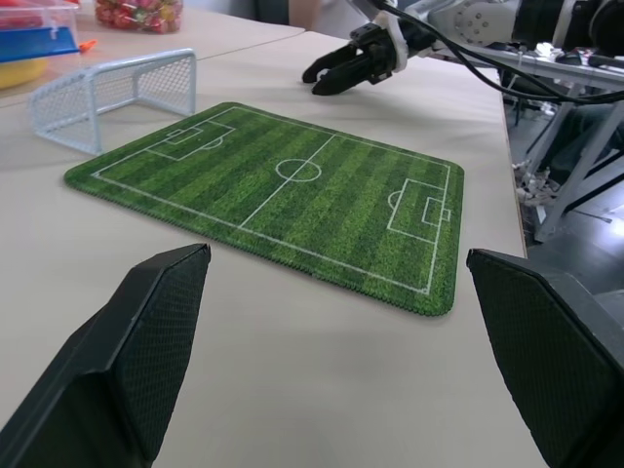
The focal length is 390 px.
[request] How far does point (433, 212) lie from the point of view of this shot?
a) 0.259 metres
b) 0.129 metres
c) 0.064 metres
[reply] a)
[request] How far does the mat located at (293, 190) lie from the point of view of this shot?
a) 0.135 metres
b) 0.253 metres
[reply] b)
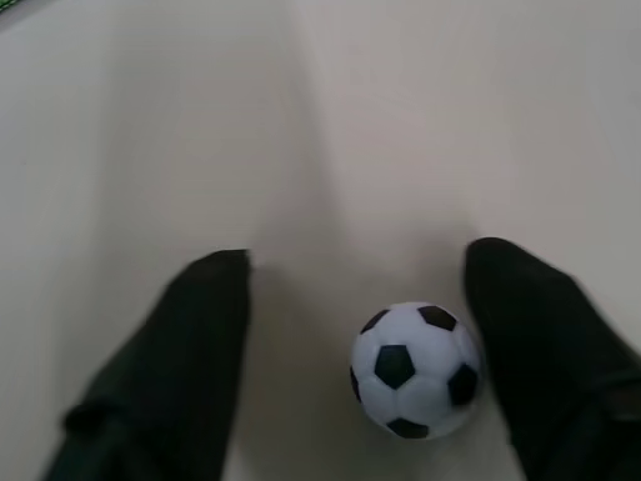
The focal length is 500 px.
[request] How far does the soccer ball located at (415, 367) lie from the point of view of this shot?
a) 0.037 metres
b) 0.017 metres
c) 0.078 metres
d) 0.008 metres
[reply] c)
[request] How far does point (299, 382) lie from the point of view of this shot?
a) 0.052 metres
b) 0.093 metres
[reply] b)
